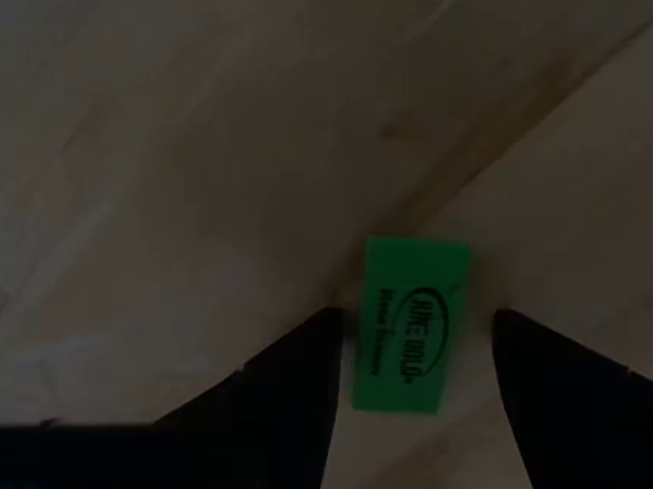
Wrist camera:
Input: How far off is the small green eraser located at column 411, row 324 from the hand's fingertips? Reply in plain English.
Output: Roughly 0.4 cm.
